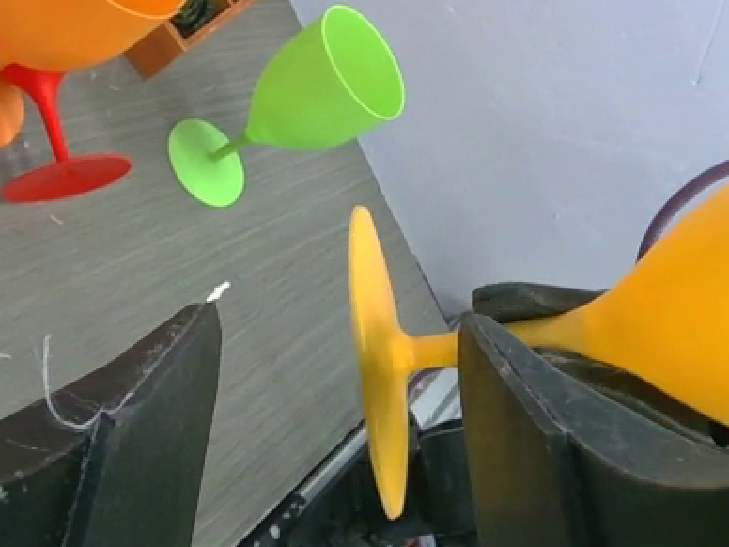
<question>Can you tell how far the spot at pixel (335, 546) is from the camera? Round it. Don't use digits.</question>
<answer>Twenty-one inches.</answer>
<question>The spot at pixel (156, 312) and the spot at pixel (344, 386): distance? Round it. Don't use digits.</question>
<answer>Seven inches.</answer>
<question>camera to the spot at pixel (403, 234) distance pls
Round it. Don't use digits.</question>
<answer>Thirty-one inches.</answer>
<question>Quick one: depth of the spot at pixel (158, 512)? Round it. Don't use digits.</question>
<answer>Four inches.</answer>
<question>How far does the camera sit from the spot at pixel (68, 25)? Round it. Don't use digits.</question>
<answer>Thirteen inches.</answer>
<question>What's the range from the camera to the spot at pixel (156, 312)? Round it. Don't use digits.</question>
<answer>Nineteen inches.</answer>
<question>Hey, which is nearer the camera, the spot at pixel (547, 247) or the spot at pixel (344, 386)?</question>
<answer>The spot at pixel (344, 386).</answer>
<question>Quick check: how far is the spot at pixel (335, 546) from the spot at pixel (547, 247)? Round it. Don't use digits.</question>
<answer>Fifteen inches.</answer>
